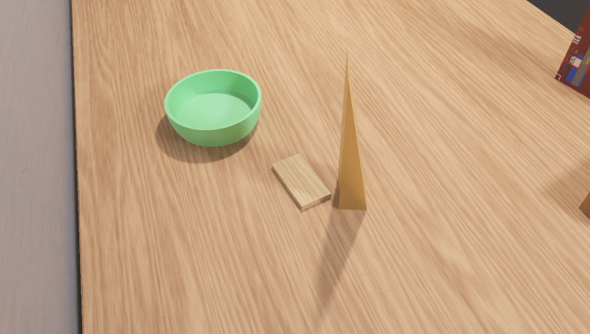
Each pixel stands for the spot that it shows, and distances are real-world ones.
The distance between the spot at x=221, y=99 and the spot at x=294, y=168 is 14.0 cm.
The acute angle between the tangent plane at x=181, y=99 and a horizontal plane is 74 deg.
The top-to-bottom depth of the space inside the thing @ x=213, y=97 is 2.5 cm.
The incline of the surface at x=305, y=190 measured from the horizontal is 0 deg.
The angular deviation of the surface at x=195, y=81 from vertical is 5 deg.
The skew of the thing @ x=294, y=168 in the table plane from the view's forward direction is 27 deg.
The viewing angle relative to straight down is 43 deg.
